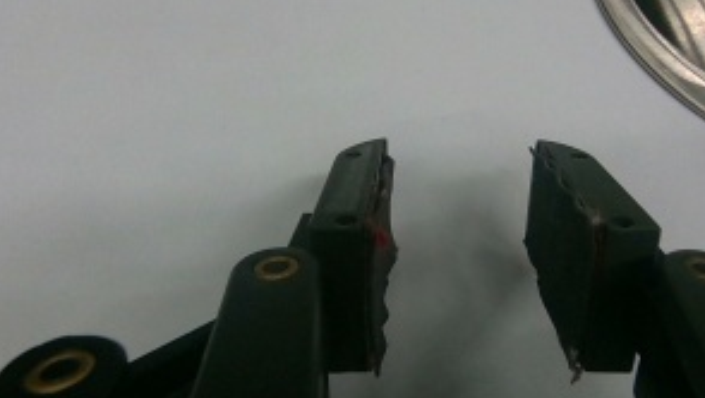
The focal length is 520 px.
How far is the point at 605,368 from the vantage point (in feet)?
0.217

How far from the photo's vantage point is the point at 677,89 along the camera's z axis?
128 mm

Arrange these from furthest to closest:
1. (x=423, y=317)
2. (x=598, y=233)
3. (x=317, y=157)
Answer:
1. (x=317, y=157)
2. (x=423, y=317)
3. (x=598, y=233)

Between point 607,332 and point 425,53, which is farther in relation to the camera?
point 425,53

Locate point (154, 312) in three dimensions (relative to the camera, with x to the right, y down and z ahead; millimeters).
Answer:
(-39, 22, 110)

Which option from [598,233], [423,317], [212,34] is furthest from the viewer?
[212,34]

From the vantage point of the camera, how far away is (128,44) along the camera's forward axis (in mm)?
147

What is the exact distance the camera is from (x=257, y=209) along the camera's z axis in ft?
0.395

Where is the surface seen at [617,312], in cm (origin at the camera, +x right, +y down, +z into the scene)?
(3.3, 1.4, 6.3)

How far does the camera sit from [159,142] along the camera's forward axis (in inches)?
5.15

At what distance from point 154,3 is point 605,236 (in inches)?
5.61

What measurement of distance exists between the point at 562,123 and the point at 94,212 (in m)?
0.113

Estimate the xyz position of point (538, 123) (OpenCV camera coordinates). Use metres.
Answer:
(0.048, -0.019, 0.128)

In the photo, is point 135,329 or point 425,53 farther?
point 425,53

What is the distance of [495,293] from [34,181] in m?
0.106

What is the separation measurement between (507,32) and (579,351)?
105 millimetres

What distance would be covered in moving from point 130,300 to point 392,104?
0.074 meters

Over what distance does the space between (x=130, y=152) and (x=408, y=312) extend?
0.076 m

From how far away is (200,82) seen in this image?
0.458 feet

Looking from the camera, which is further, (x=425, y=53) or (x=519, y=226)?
(x=425, y=53)

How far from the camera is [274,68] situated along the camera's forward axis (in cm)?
14.1

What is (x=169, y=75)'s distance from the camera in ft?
0.463

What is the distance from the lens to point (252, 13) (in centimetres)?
15.2
